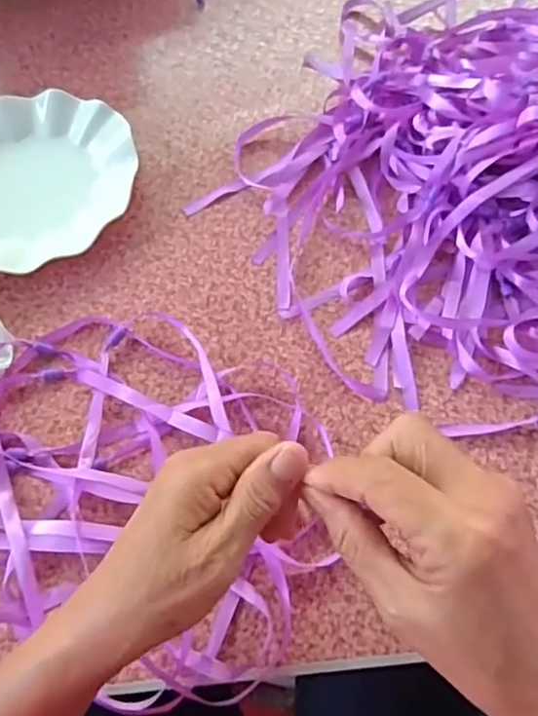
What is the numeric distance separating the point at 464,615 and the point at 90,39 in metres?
0.587

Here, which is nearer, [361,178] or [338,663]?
[338,663]

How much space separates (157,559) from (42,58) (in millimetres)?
515

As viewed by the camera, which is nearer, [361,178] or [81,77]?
[361,178]

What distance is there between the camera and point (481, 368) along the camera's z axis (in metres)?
0.438

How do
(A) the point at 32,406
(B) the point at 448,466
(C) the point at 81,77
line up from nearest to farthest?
(B) the point at 448,466 < (A) the point at 32,406 < (C) the point at 81,77

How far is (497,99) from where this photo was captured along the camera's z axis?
1.471 feet

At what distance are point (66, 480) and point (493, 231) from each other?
0.358 meters

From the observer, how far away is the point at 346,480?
0.274 m

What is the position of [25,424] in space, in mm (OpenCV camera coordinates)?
(-176, 46, 437)

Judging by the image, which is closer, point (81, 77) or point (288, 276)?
point (288, 276)

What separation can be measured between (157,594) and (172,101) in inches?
17.37

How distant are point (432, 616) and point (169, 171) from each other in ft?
1.320

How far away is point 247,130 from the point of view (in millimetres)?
522

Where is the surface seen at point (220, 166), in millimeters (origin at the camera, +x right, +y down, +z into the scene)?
(-43, -169, 514)

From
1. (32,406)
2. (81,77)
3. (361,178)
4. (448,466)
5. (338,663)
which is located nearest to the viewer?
(448,466)

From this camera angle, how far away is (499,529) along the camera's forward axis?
0.248m

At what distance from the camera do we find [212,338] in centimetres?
45.7

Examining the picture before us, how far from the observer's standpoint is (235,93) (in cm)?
54.8

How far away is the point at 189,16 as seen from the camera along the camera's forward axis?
1.914 ft

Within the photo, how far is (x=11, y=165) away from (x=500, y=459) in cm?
46.0

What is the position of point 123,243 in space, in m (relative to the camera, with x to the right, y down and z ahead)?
(-0.121, -0.096, 0.488)

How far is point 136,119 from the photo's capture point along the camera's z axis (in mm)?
536
